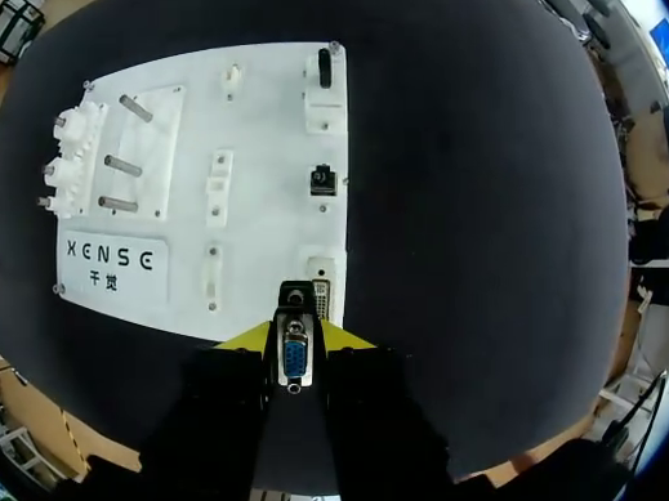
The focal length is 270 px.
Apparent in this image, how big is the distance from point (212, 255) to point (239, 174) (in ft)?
0.21

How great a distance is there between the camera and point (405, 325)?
207 millimetres

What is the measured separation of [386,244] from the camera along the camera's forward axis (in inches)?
8.05

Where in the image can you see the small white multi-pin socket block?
[320, 296]

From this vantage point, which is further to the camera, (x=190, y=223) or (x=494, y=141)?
(x=494, y=141)

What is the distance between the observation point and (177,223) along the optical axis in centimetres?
18.6

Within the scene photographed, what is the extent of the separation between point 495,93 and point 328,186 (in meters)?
0.21

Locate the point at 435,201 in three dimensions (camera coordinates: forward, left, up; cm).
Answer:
(20.7, -8.1, 3.8)

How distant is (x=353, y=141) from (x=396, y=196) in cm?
5.4

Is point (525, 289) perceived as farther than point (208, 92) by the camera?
Yes

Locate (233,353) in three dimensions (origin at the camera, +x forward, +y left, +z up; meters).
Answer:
(0.082, 0.032, -0.035)

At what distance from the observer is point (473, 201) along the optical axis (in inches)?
8.21

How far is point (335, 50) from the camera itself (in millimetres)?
183

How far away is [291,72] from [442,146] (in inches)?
5.51

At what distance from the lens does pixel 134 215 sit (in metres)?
0.18

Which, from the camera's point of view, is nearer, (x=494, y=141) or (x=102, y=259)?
(x=102, y=259)

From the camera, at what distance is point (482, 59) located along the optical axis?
8.09 inches

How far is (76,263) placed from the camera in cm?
17.7

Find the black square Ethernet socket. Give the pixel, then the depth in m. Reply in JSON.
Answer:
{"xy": [322, 178], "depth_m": 0.165}
